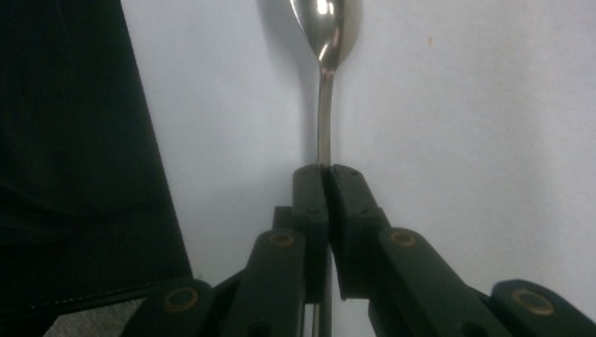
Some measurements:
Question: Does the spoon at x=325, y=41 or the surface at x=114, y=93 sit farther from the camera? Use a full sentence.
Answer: Of the spoon at x=325, y=41 and the surface at x=114, y=93, the more distant from the viewpoint is the surface at x=114, y=93.

